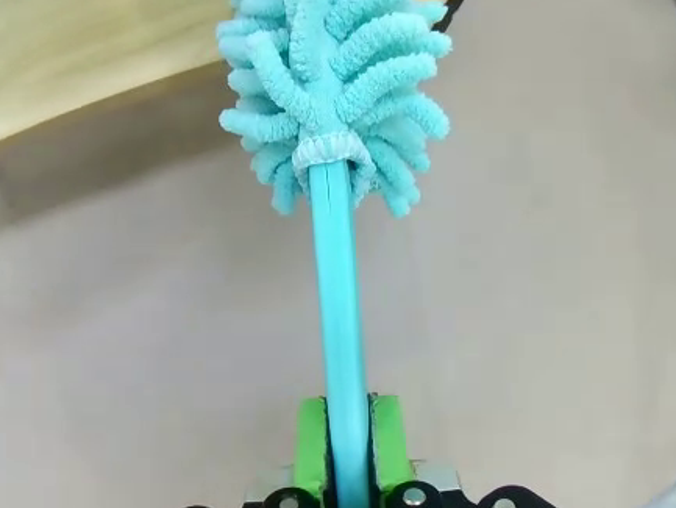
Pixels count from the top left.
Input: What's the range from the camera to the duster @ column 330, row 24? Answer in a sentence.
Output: The photo places the duster @ column 330, row 24 at a depth of 4.8 inches.
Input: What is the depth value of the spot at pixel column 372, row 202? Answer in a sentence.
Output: The camera is separated from the spot at pixel column 372, row 202 by 17.1 inches.
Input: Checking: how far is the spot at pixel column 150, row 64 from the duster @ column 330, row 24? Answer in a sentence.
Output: The distance from the spot at pixel column 150, row 64 to the duster @ column 330, row 24 is 6.7 inches.
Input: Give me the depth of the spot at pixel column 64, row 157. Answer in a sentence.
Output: Looking through the camera, the spot at pixel column 64, row 157 is about 15.9 inches away.
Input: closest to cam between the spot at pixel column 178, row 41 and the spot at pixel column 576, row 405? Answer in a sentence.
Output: The spot at pixel column 178, row 41 and the spot at pixel column 576, row 405 differ in depth, and the closer of them is the spot at pixel column 178, row 41.
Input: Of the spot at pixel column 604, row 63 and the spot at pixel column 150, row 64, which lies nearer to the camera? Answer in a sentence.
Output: Between the spot at pixel column 604, row 63 and the spot at pixel column 150, row 64, the lens is nearest to the spot at pixel column 150, row 64.
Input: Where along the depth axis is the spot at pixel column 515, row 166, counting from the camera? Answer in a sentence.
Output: The spot at pixel column 515, row 166 sits 18.1 inches from the camera.
